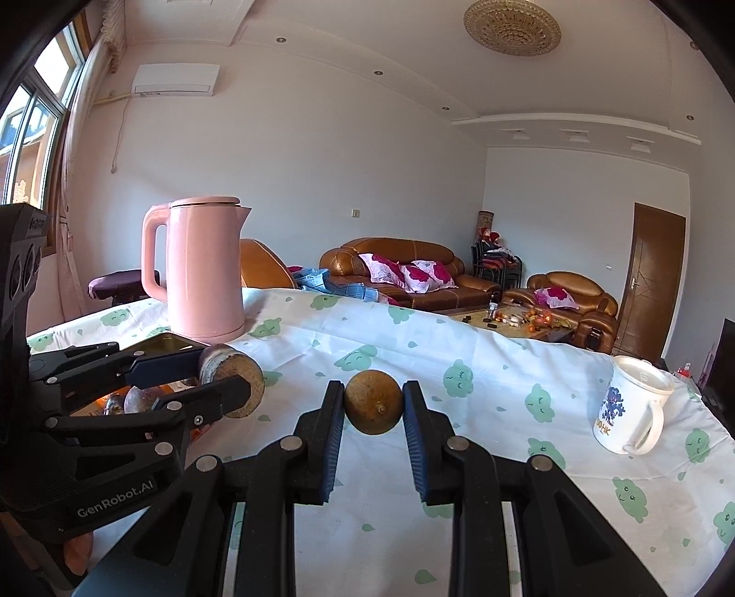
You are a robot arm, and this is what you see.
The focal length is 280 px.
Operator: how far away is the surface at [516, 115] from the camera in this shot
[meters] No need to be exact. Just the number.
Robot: 2.7
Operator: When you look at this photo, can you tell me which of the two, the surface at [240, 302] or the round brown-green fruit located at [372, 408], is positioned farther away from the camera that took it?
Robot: surface at [240, 302]
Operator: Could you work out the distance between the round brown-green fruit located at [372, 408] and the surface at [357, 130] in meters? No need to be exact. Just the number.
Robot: 3.3
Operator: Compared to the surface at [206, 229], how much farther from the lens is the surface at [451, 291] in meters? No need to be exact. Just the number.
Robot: 2.6
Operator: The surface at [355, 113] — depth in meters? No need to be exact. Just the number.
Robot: 2.5
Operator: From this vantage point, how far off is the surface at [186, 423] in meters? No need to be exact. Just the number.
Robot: 0.1
